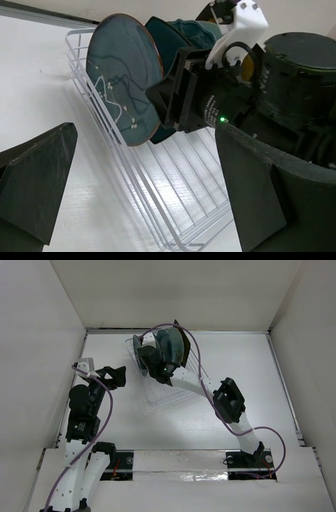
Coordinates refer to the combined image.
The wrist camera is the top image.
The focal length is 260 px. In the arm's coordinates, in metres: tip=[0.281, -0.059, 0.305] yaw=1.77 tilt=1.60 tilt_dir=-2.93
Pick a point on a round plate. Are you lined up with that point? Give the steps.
Round plate: at (123, 78)
Where the gripper would land, going straight down: (76, 240)
Gap right in the image ≈ 0.017 m
Gap up in the image ≈ 0.206 m
Image right, in the arm's axes = (cos(yaw), sin(yaw)) = (cos(1.77), sin(1.77)) = (-0.198, 0.980)
Image up, in the arm's axes = (-sin(yaw), cos(yaw)) = (-0.980, -0.198)
Move = gap right × image right + gap up × image up = 0.017 × (-0.198, 0.980) + 0.206 × (-0.980, -0.198) = (-0.205, -0.024) m
New position = tip + move = (0.281, -0.059) + (-0.205, -0.024) = (0.076, -0.083) m
Distance to move = √((-0.205)² + (-0.024)²) = 0.206 m
Lined up (within 0.02 m)? 0.206 ≥ 0.02, so no
